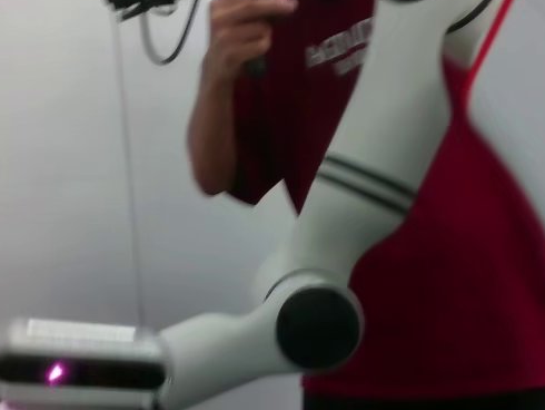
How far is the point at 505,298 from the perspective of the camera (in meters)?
0.84

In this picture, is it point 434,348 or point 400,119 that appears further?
point 434,348

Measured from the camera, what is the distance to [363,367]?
903 millimetres

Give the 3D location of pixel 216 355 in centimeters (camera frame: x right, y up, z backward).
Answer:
(-4.1, -10.9, -48.6)

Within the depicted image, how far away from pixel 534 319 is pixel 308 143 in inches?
13.66

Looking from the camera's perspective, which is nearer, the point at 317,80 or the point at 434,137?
the point at 434,137

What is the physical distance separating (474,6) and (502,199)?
0.37 m

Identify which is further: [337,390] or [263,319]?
[337,390]

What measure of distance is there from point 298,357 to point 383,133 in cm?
17.2

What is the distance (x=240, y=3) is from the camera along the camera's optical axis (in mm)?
669

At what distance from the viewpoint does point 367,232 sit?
51.4 cm

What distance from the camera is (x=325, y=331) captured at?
47.9 centimetres

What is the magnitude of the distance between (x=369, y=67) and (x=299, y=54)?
339 millimetres

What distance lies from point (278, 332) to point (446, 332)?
0.44 metres

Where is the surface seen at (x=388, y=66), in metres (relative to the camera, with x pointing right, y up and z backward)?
(0.083, 0.099, -0.495)

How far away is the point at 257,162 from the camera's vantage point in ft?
2.99

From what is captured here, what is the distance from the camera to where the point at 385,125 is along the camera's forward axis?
49.7 cm

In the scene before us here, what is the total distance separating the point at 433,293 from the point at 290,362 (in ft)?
1.34

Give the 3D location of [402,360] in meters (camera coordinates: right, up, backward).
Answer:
(0.166, -0.200, -0.884)

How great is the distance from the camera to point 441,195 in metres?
0.80

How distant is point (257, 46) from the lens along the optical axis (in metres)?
0.68
